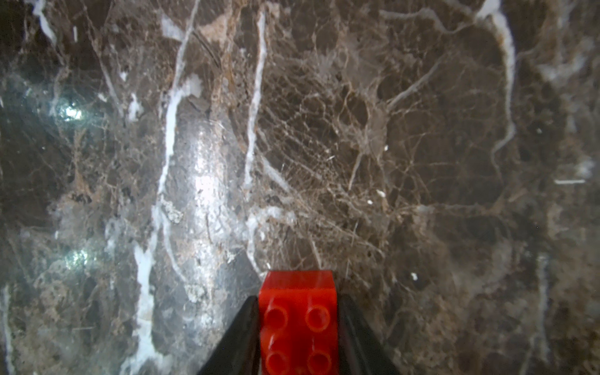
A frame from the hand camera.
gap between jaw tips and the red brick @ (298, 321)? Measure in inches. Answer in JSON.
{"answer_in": 0.5}

